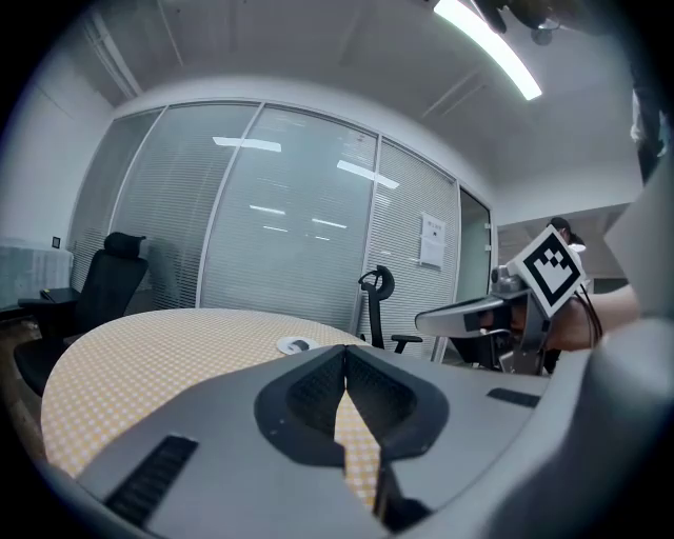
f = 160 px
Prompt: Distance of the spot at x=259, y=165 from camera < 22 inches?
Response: no

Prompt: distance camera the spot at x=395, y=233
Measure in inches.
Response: 48.9 inches

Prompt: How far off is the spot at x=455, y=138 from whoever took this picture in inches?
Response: 61.5 inches

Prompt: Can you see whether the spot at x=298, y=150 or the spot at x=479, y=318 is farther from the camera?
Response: the spot at x=298, y=150

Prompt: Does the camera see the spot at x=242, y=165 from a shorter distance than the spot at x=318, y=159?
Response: yes

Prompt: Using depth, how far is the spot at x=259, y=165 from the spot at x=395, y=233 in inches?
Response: 45.4 inches

